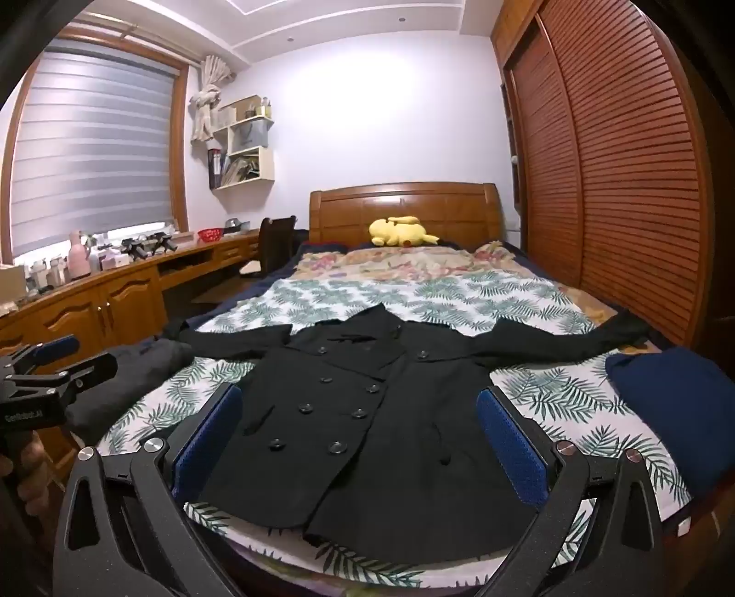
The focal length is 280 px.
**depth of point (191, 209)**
1909 millimeters.

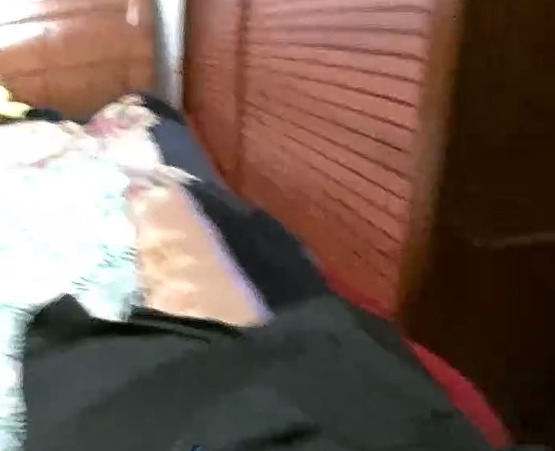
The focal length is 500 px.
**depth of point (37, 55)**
1750 millimeters.

